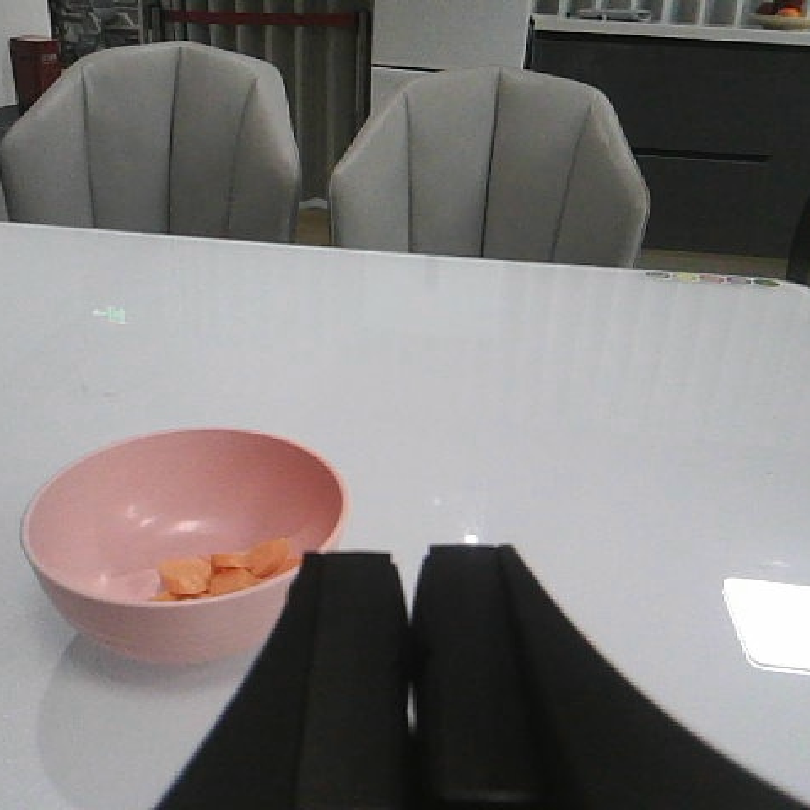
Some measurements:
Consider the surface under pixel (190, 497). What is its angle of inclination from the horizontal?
65 deg
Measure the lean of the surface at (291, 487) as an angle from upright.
18 deg
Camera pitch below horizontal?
27 deg
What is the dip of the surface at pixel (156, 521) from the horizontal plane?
50 deg
